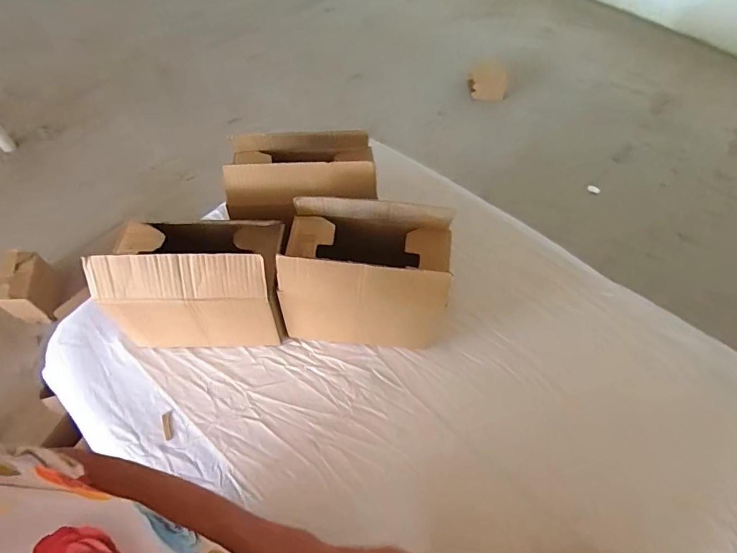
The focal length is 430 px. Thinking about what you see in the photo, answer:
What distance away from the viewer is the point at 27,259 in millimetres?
1343

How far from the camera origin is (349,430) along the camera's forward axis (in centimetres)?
64.3

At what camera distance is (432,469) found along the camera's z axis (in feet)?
2.04

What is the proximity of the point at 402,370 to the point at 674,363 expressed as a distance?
449 mm

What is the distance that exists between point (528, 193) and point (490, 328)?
139.6 cm

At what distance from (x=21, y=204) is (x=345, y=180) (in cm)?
183.7

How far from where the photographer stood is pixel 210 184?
1.86m

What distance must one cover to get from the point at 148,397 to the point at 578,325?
0.71 m

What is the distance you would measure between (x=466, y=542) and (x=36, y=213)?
2048 mm

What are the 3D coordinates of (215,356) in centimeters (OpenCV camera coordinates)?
(-24.6, 12.9, 70.0)

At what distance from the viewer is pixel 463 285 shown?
759 mm

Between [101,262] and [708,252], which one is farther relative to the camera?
[708,252]

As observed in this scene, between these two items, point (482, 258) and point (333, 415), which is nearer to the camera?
point (333, 415)

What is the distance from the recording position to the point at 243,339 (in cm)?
67.8

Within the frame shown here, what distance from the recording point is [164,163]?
182.7cm

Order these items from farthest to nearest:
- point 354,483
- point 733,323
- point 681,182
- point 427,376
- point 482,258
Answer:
point 681,182 → point 733,323 → point 482,258 → point 427,376 → point 354,483

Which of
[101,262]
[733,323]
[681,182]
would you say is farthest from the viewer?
[681,182]

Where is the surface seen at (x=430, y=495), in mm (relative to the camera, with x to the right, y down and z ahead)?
(85, 300, 600)

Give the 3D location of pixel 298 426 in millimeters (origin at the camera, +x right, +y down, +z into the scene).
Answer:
(-104, 222, 646)

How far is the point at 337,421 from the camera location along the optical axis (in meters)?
0.65

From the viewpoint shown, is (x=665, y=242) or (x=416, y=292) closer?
(x=416, y=292)

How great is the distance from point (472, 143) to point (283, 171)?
5.505 feet

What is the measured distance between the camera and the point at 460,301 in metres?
0.75
